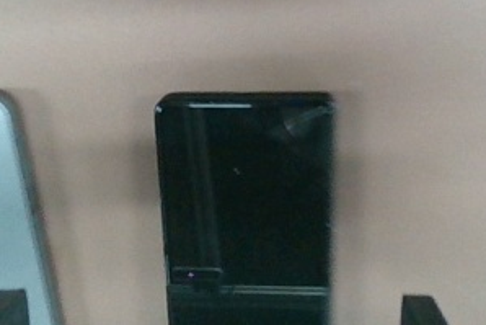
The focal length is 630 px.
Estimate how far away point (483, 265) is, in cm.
27.8
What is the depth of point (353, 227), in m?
0.275
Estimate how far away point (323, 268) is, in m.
0.270
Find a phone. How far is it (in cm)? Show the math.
Position in the image: (243, 157)
Endpoints: (165, 257), (330, 257)
Span in pixels = 330 - 165 = 165 px
Real span ≈ 7.1 cm
Distance from the camera = focal length * real span / span in pixels = 630 * 7.1 / 165 = 27.1 cm
